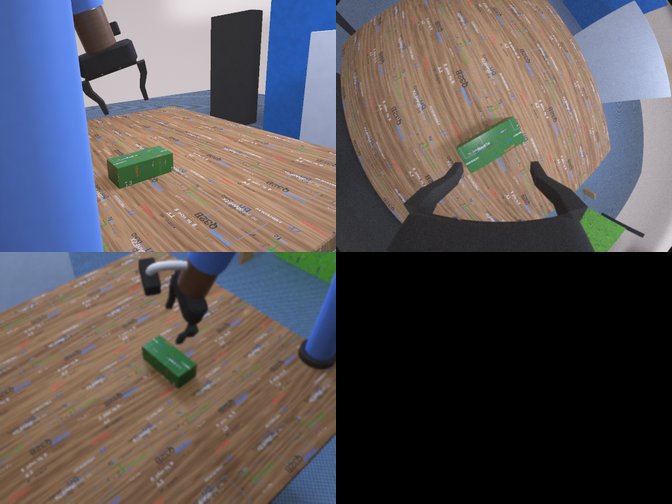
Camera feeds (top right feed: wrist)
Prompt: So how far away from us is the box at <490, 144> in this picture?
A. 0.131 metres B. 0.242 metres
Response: B

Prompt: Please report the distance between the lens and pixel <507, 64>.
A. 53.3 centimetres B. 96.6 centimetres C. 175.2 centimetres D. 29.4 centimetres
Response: D

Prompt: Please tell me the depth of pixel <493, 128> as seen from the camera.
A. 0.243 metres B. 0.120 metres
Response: A

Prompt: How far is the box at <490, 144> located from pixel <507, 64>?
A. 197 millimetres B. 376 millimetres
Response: A

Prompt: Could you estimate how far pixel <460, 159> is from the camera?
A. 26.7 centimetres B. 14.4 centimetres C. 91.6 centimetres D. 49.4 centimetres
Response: A

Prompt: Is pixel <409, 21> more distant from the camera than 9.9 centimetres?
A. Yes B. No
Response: A

